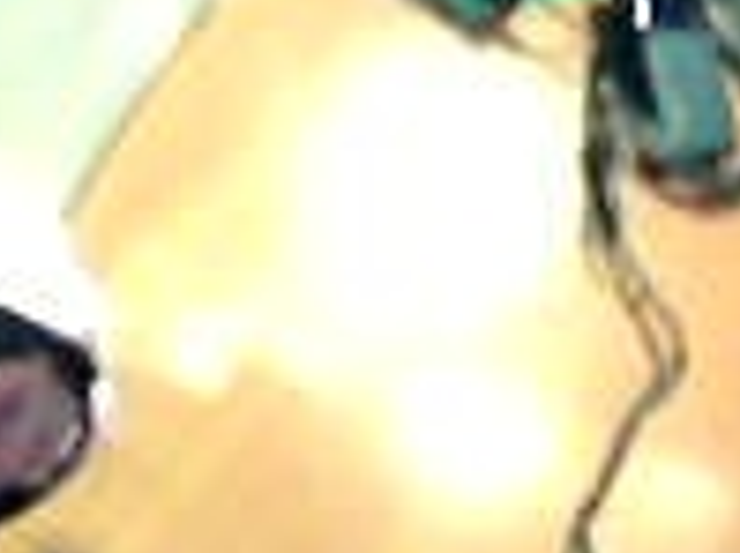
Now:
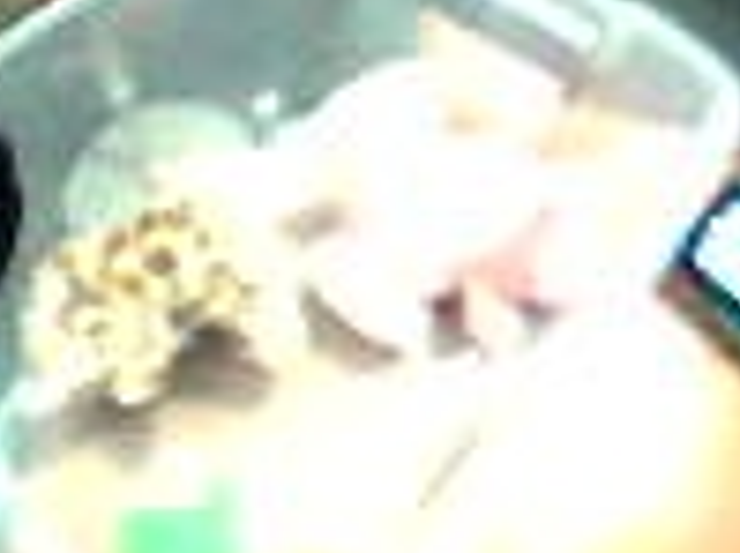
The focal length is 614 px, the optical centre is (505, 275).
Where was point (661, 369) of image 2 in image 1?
[353, 19]
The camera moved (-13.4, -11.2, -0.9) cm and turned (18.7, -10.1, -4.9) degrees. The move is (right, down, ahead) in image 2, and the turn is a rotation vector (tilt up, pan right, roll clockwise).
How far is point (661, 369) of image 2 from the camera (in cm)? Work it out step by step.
Match in image 1: (353, 19)
Lens distortion: too large to triangulate
Estimated depth ≈ 43.2 cm
